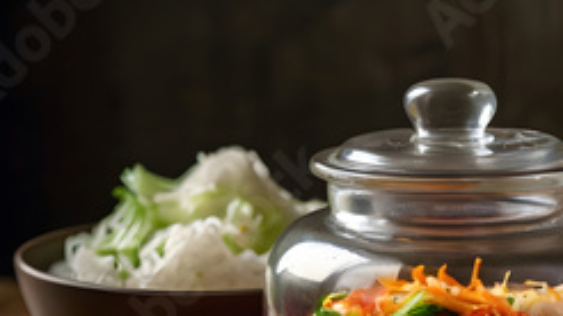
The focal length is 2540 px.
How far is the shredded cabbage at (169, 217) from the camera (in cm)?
117.8
